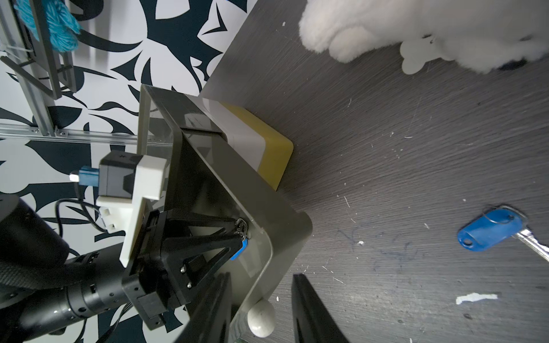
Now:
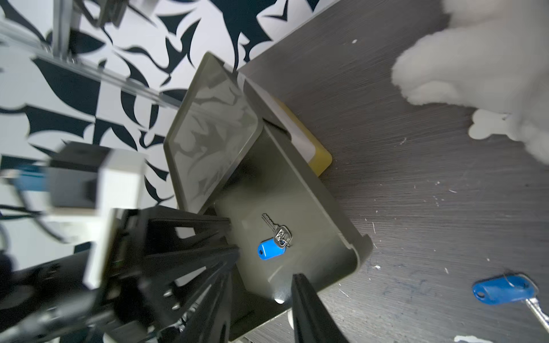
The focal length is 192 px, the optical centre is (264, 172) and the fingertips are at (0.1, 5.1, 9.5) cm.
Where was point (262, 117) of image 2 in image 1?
[181, 127]
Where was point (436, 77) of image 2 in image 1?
[340, 26]
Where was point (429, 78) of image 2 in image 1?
[333, 30]
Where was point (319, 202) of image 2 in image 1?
[232, 193]
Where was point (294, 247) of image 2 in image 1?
[253, 238]
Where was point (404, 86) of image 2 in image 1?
[317, 47]
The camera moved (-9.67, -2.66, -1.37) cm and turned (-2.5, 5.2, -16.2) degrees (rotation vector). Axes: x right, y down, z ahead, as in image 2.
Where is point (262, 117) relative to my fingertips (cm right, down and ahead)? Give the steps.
Match in image 1: (181, 127)
Lens distortion: small
With the camera's turn undone = (181, 127) rotated by (2.5, -5.2, 16.2) degrees = (177, 91)
Parallax in x = 177 − 262 = -85 px
Pixels from centre = 177 − 264 = -87 px
Depth = (focal length × move right − pixels from centre × move ahead) ÷ parallax = (192 × (-9.67) − (-87) × (-1.37)) ÷ (-85) = (-1856.64 − 119.19) ÷ (-85) = -1975.83 ÷ (-85) = 23.2 cm
Right of the camera ≈ -0.3 cm
Down from the camera ≈ -6.2 cm
Offset = (right, down, depth) − fingertips = (-0.3, -6.2, 23.2) − (0.1, 5.1, 9.5) = (-0.4, -11.3, 13.7) cm
Between the fingers? no
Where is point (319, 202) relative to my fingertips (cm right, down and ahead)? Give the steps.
Match in image 1: (232, 193)
Lens distortion: small
With the camera's turn undone = (232, 193) rotated by (2.5, -5.2, 16.2) degrees = (211, 173)
Parallax in x = 211 − 319 = -108 px
Pixels from centre = 211 − 264 = -53 px
Depth = (focal length × move right − pixels from centre × move ahead) ÷ parallax = (192 × (-9.67) − (-53) × (-1.37)) ÷ (-108) = (-1856.64 − 72.61) ÷ (-108) = -1929.25 ÷ (-108) = 17.9 cm
Right of the camera ≈ 5.1 cm
Down from the camera ≈ 2.6 cm
Offset = (right, down, depth) − fingertips = (5.1, 2.6, 17.9) − (0.1, 5.1, 9.5) = (5.0, -2.5, 8.4) cm
Between the fingers? no
